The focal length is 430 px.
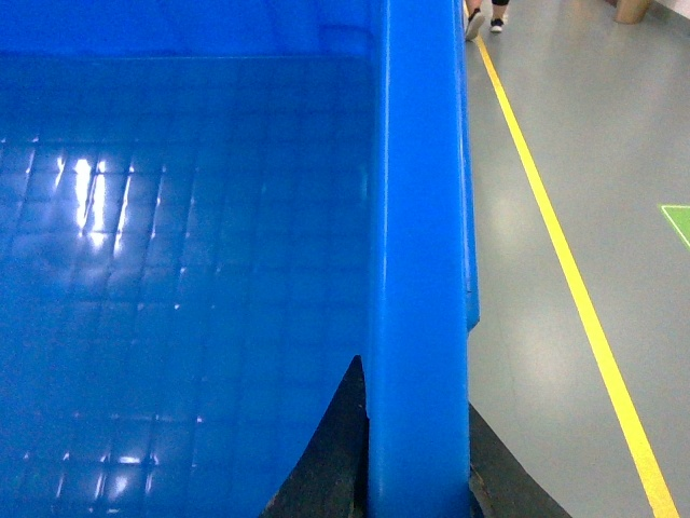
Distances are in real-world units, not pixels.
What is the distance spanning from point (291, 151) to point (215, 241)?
0.072 metres

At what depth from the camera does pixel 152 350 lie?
0.757 ft

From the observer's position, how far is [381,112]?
8.2 centimetres

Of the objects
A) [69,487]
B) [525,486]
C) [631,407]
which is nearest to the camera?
[525,486]

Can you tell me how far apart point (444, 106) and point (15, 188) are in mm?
302

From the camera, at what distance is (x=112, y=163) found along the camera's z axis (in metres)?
0.270

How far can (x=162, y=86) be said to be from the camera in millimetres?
282

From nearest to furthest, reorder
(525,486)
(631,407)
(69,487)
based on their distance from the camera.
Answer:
(525,486), (69,487), (631,407)

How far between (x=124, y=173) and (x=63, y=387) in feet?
0.425

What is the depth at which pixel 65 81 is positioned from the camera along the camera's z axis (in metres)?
0.296

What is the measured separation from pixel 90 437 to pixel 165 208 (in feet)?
0.431

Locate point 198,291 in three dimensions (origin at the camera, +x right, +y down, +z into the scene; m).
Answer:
(-0.086, 0.013, 0.241)

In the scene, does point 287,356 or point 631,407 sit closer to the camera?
point 287,356

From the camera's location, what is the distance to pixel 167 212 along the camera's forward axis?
0.837ft

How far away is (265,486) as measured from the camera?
21.8cm

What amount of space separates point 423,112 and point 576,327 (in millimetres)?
1479

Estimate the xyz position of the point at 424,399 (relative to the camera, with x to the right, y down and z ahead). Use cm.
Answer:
(1.1, 2.1, 6.8)

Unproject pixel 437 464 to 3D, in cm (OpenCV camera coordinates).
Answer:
(1.3, 3.0, 6.5)

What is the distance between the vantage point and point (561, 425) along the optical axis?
1.180 metres

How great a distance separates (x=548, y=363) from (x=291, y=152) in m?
1.248

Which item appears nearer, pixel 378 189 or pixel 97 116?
pixel 378 189

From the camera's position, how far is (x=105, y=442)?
226 mm

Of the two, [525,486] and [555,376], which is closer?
[525,486]
